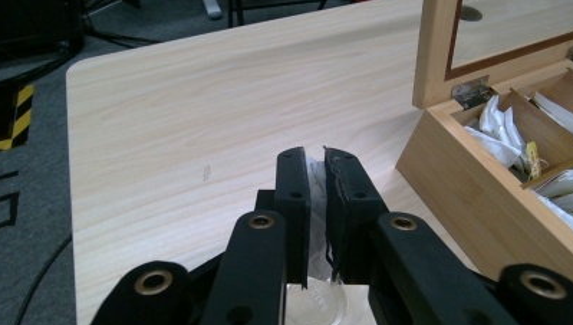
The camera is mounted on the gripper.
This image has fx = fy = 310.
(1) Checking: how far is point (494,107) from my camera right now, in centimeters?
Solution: 23.4 centimeters
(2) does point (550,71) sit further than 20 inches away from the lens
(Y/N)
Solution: N
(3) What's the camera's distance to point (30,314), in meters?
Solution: 0.814 meters
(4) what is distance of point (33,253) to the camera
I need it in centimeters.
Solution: 90.5 centimeters
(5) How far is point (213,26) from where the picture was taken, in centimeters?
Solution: 165.3 centimeters
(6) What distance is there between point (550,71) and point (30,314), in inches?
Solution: 45.2 inches
